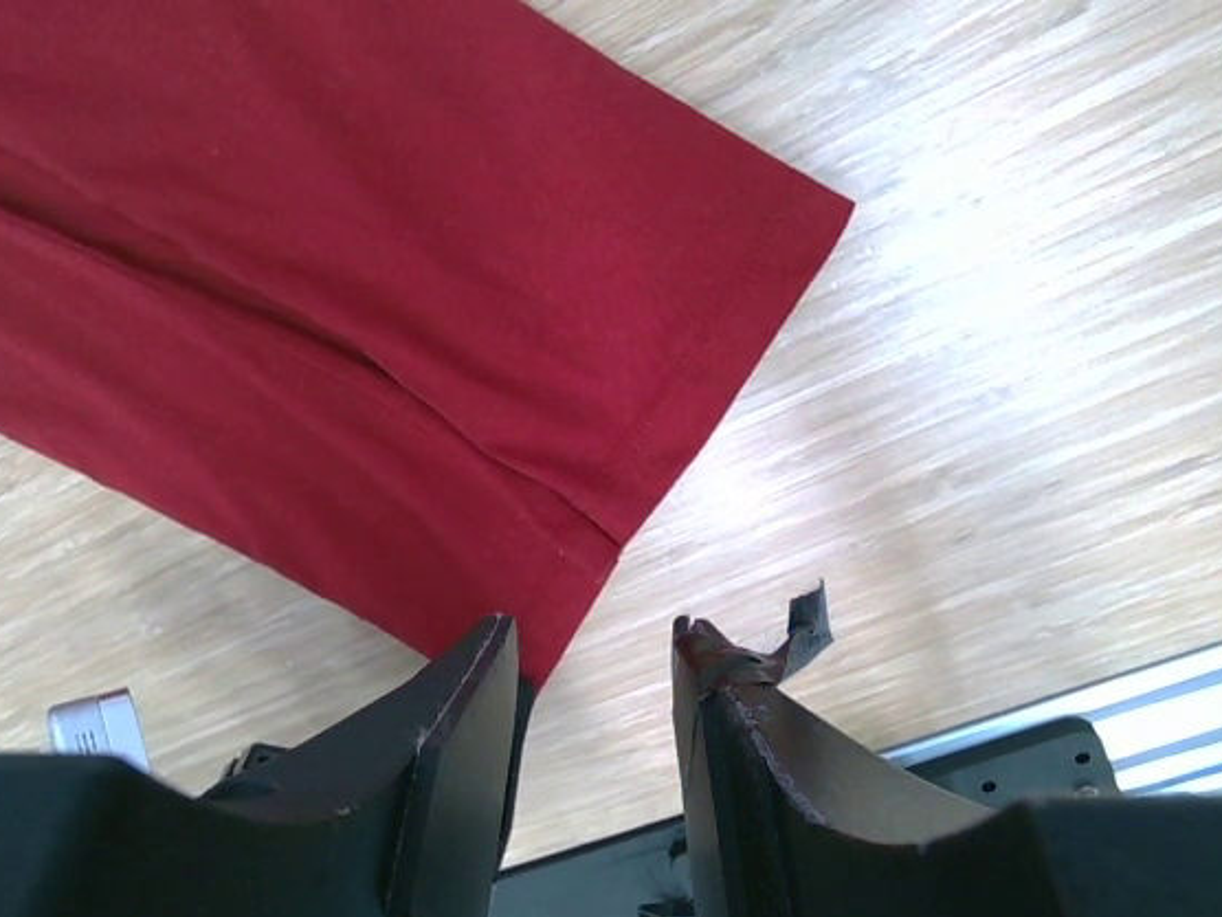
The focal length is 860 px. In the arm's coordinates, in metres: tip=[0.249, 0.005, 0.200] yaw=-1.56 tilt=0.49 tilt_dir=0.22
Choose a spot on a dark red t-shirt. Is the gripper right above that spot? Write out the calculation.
Dark red t-shirt: at (339, 286)
Spot straight below the gripper: (654, 379)
Error right in the picture: about -0.119 m
Error up in the picture: about 0.032 m
Picture right, in the arm's axes = (cos(yaw), sin(yaw)) = (cos(-1.56), sin(-1.56)) = (0.011, -1.000)
Picture up, in the arm's axes = (-sin(yaw), cos(yaw)) = (1.000, 0.011)
Move = error right * picture right + error up * picture up = -0.119 * (0.011, -1.000) + 0.032 * (1.000, 0.011) = (0.031, 0.119) m
Target = tip + move = (0.249, 0.005) + (0.031, 0.119) = (0.280, 0.124) m
Length of the move = sqrt(0.031^2 + 0.119^2) = 0.123 m
Lined up (within 0.02 m)? 0.123 >= 0.02, so no
